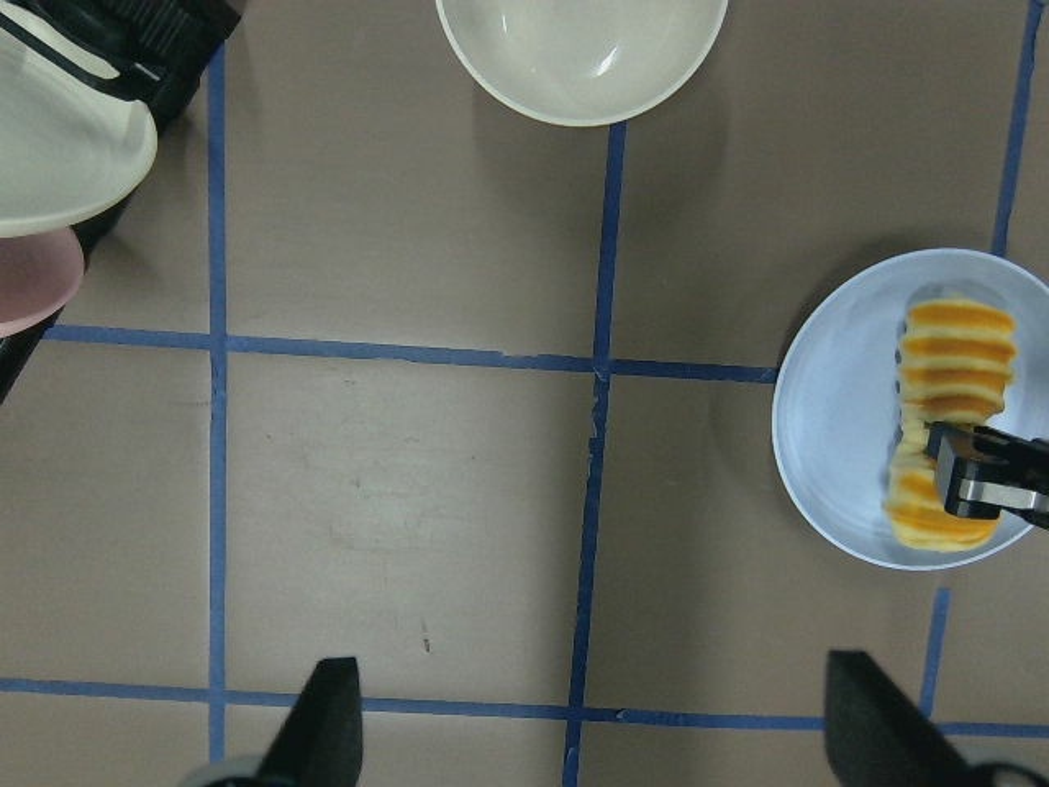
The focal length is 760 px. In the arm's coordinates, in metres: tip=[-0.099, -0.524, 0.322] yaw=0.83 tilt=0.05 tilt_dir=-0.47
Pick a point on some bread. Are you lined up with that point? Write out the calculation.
Bread: pixel (956, 343)
Spot straight below the gripper: (541, 406)
Offset right in the picture ≈ 0.243 m
Offset up in the picture ≈ 0.041 m
Picture right, in the arm's axes = (cos(yaw), sin(yaw)) = (cos(0.83), sin(0.83)) = (0.675, 0.738)
Picture up, in the arm's axes = (-sin(yaw), cos(yaw)) = (-0.738, 0.675)
Move = offset right · picture right + offset up · picture up = 0.243 · (0.675, 0.738) + 0.041 · (-0.738, 0.675) = (0.134, 0.207) m
Target = tip + move = (-0.099, -0.524) + (0.134, 0.207) = (0.035, -0.317) m
Distance to move = √(0.134² + 0.207²) = 0.247 m
Lined up (within 0.02 m)? 0.247 ≥ 0.02, so no
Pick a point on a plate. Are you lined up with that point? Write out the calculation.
Plate: pixel (836, 413)
Spot straight below the gripper: (541, 406)
Offset right in the picture ≈ 0.189 m
Offset up in the picture ≈ -0.006 m
Picture right, in the arm's axes = (cos(yaw), sin(yaw)) = (cos(0.83), sin(0.83)) = (0.675, 0.738)
Picture up, in the arm's axes = (-sin(yaw), cos(yaw)) = (-0.738, 0.675)
Move = offset right · picture right + offset up · picture up = 0.189 · (0.675, 0.738) + (-0.006) · (-0.738, 0.675) = (0.132, 0.135) m
Target = tip + move = (-0.099, -0.524) + (0.132, 0.135) = (0.033, -0.389) m
Distance to move = √(0.132² + 0.135²) = 0.189 m
Lined up (within 0.02 m)? 0.189 ≥ 0.02, so no
